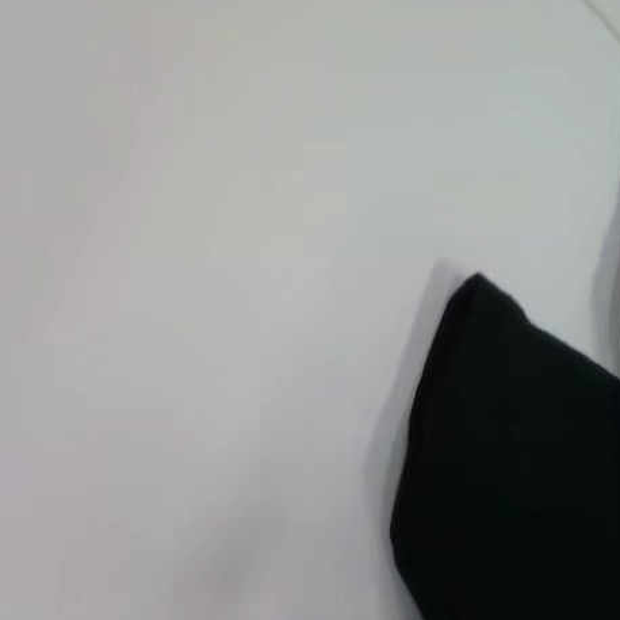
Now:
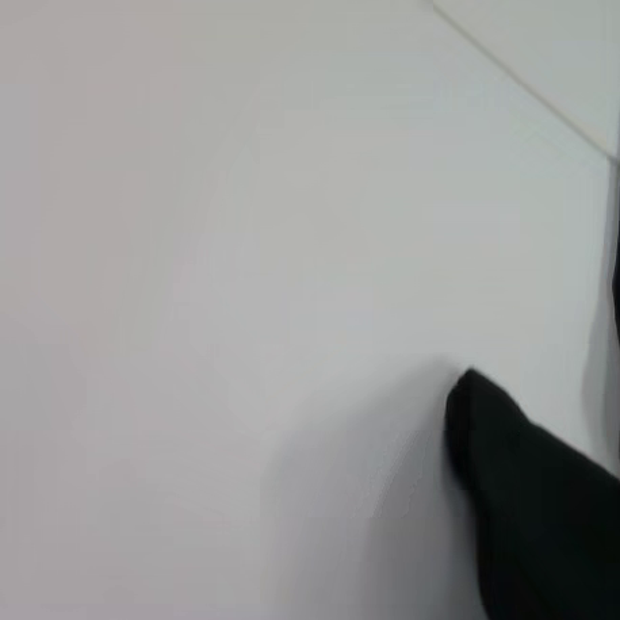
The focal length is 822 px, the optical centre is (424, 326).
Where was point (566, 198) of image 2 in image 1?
[593, 97]
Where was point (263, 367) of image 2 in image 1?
[273, 219]
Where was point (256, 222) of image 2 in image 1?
[276, 65]
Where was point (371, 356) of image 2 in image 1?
[384, 226]
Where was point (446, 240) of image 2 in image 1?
[469, 119]
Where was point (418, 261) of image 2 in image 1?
[440, 137]
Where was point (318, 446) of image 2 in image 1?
[325, 308]
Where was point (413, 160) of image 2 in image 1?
[443, 29]
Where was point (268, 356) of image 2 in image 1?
[279, 208]
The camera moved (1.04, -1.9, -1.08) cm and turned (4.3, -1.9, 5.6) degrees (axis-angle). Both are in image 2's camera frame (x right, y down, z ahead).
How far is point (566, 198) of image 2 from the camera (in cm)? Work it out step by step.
Same point in image 1: (593, 97)
Lens distortion: small
Corrected for the turn = (593, 97) rotated by (-4.3, 1.9, -5.6) degrees = (598, 144)
Parallax in y = 144 - 198 = -54 px
Pixels from centre = 144 - 326 = -182 px
Depth = (focal length × move down - pixels from centre × move ahead) / parallax = (822 × (-1.9) - (-182) × (-1.08)) / (-54) = (-1561.8 - 196.56) / (-54) = -1758.36 / (-54) = 32.6 cm
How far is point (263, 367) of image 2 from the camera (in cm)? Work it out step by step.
Same point in image 1: (273, 219)
Lens distortion: small
Corrected for the turn = (273, 219) rotated by (-4.3, 1.9, -5.6) degrees = (295, 295)
Parallax in y = 295 - 367 = -72 px
Pixels from centre = 295 - 326 = -31 px
Depth = (focal length × move down - pixels from centre × move ahead) / parallax = (822 × (-1.9) - (-31) × (-1.08)) / (-72) = (-1561.8 - 33.48) / (-72) = -1595.28 / (-72) = 22.2 cm
